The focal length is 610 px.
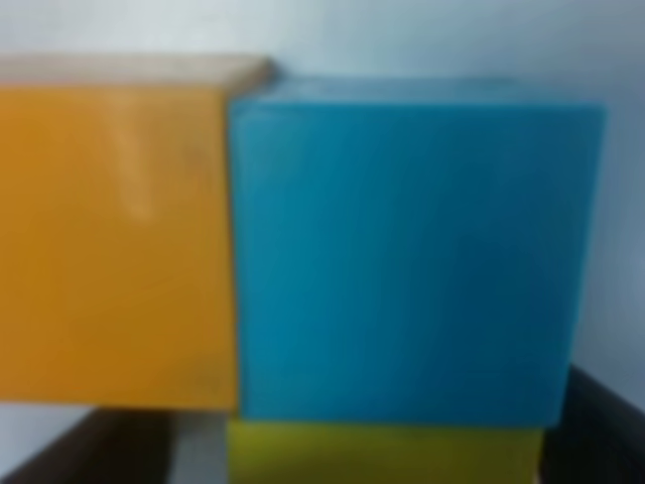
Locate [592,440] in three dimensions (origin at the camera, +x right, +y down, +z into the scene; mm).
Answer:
(40, 30, 94)

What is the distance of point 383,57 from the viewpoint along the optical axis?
0.10 meters

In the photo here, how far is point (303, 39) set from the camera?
97mm

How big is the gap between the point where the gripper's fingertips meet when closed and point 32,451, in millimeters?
64

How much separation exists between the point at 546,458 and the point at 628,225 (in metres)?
0.04

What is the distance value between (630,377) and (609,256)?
2.5cm

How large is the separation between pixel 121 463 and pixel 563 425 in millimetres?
71

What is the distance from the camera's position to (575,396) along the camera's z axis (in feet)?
0.33

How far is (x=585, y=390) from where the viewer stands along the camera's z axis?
0.331 ft

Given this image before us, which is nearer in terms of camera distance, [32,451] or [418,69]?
[418,69]

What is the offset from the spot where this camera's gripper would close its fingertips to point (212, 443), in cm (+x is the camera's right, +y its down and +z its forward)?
(-2.5, 1.1, 0.4)

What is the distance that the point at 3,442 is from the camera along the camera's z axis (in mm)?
126

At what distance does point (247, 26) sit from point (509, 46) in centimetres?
4.1

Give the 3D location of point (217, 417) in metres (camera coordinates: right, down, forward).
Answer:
(-0.021, 0.035, 0.123)

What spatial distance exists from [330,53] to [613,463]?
7.4 cm

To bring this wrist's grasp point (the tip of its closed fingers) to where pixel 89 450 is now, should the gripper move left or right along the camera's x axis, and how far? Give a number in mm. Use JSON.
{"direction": "left", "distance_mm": 36}

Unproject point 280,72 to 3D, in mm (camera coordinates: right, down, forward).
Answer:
(-7, -27, 98)

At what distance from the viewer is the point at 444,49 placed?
9.6cm

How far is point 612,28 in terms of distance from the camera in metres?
0.10

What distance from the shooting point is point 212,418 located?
123 millimetres

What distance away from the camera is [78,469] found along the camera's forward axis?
84mm

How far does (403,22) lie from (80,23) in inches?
1.95

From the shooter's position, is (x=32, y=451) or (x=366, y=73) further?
(x=32, y=451)
